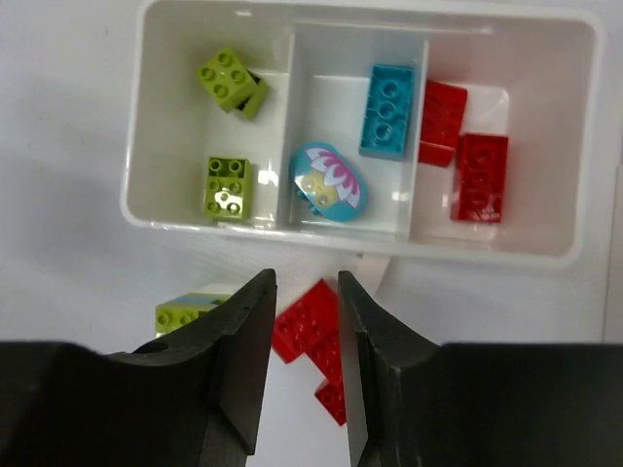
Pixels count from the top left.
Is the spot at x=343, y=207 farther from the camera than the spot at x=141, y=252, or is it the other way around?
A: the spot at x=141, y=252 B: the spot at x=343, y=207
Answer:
A
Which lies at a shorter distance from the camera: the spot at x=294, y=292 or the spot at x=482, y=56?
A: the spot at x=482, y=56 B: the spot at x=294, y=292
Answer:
A
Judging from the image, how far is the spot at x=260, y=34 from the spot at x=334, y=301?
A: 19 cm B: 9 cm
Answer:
A
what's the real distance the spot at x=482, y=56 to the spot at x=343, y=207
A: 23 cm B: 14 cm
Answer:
B
